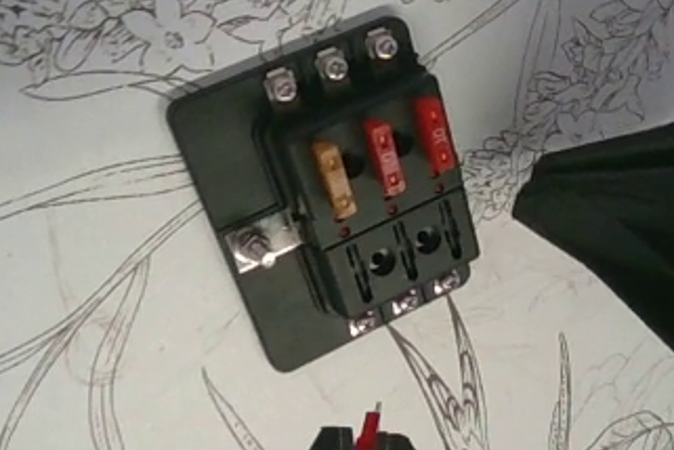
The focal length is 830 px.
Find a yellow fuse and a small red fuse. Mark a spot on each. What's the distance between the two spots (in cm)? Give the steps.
Yellow fuse: pixel (326, 154), depth ≈ 20.7 cm
Small red fuse: pixel (383, 150), depth ≈ 21.0 cm
Offset in the image plane ≈ 1.4 cm
Depth offset = 21.0 − 20.7 = 0.3 cm
Straight-line distance = √(offset in the image plane² + depth offset²) = √(1.4² + 0.3²) = 1.4 cm
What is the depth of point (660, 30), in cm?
26.6
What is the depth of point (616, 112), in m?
0.27
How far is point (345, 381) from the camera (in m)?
0.27
